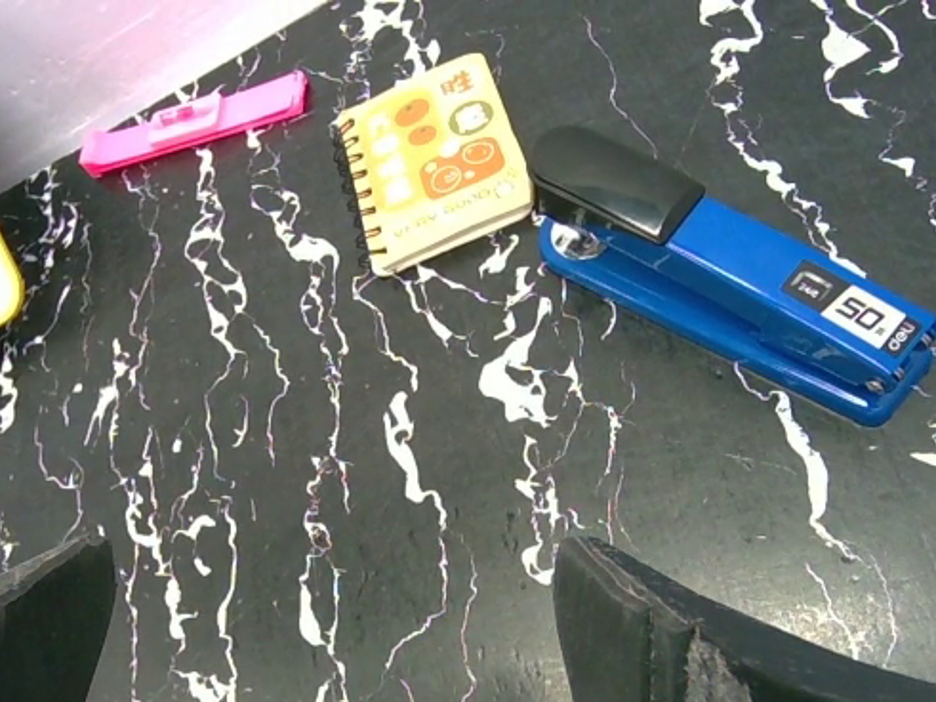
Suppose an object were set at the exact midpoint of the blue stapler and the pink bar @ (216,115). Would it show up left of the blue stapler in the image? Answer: Yes
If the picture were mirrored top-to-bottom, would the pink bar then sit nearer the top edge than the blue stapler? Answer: No
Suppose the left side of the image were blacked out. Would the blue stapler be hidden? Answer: No
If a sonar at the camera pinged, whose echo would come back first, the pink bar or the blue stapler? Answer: The blue stapler
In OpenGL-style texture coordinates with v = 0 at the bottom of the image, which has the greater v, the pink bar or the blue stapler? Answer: The pink bar
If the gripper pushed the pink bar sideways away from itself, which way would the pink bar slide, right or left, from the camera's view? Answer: Left
